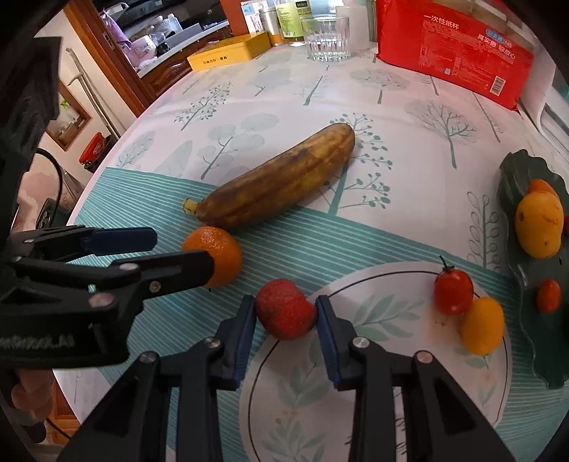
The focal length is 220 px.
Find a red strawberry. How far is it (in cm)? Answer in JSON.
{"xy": [284, 307], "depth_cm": 10.2}
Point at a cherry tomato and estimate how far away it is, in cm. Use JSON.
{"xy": [453, 291], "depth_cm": 9.4}
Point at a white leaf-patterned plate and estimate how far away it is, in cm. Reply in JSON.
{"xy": [409, 343], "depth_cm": 10.7}
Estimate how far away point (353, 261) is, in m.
0.14
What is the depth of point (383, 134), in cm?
17.2
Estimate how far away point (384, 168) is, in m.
0.16
